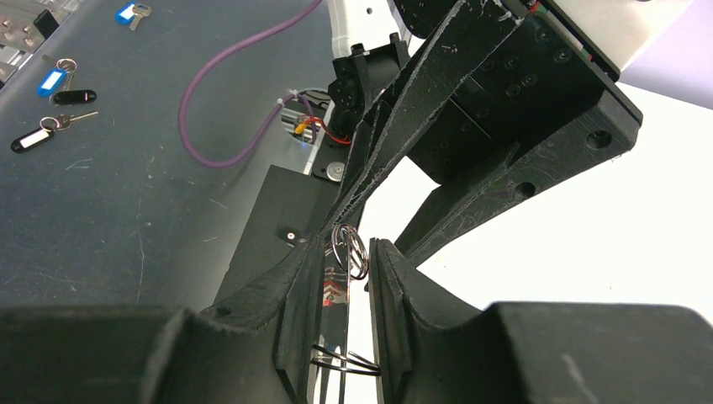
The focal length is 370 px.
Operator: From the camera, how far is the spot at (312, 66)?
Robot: 56 cm.
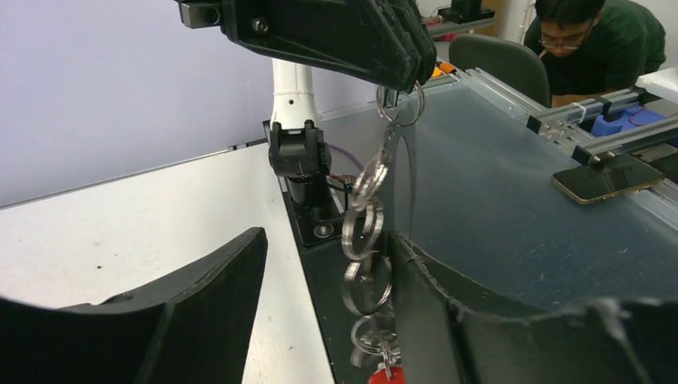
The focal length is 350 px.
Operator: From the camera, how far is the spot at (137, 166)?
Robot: 78 cm.
